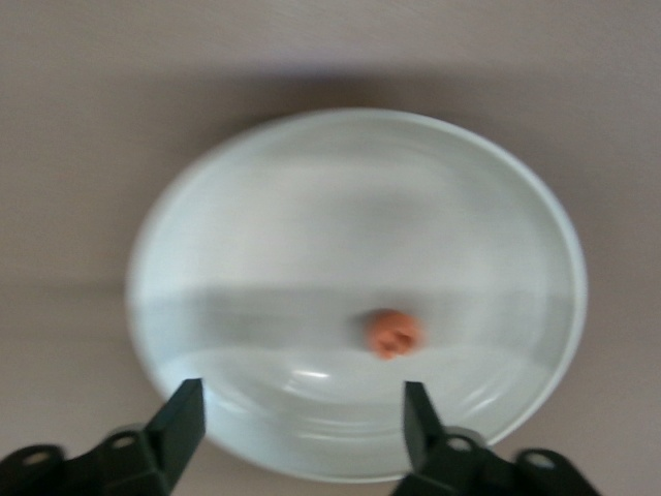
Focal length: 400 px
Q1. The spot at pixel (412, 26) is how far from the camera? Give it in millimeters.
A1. 147 millimeters.

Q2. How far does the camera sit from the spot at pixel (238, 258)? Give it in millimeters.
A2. 185 millimeters.

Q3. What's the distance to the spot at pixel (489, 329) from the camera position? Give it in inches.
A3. 7.7 inches.

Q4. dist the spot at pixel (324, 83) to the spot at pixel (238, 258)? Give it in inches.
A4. 3.4 inches.

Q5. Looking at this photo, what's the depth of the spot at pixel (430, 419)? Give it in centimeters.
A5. 12.3 centimeters.

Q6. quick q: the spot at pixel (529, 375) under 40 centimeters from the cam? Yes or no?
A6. Yes.

